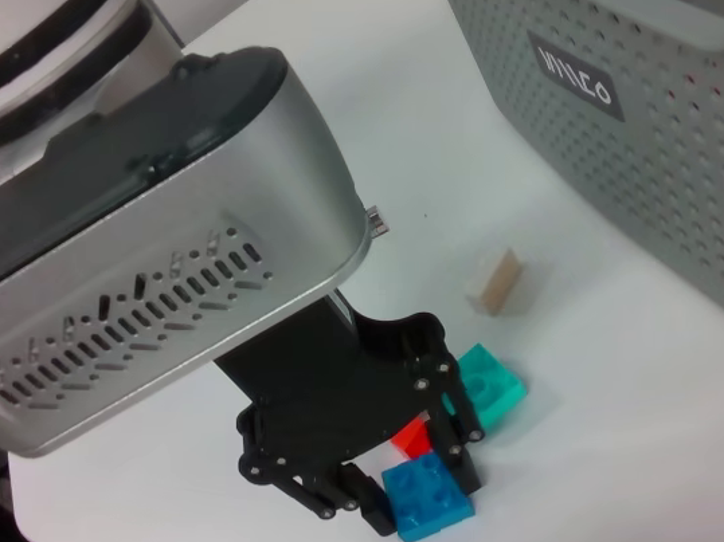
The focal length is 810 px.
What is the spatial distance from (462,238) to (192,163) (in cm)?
27.5

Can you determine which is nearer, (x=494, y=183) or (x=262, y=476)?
(x=262, y=476)

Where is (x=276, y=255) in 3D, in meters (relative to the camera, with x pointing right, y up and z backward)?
(-0.019, 0.003, -0.184)

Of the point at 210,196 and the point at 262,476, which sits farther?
the point at 262,476

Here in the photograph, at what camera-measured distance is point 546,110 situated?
1.187 feet

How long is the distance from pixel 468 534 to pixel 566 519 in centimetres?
3.9

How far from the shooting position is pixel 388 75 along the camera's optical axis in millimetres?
553

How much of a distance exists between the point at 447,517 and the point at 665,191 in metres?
0.150

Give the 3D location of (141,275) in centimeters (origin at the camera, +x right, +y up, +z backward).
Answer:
(-4.9, -0.1, -18.1)

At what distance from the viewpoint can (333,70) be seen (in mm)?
589

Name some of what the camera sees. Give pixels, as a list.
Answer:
- red block (411, 436)

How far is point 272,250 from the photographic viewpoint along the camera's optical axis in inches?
7.19

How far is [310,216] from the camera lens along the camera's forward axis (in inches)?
7.09

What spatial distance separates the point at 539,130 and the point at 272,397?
0.676ft

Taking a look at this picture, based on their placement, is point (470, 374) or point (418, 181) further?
point (418, 181)

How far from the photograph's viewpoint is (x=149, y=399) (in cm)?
46.2

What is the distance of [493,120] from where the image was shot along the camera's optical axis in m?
0.474

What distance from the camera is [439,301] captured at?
1.335 feet
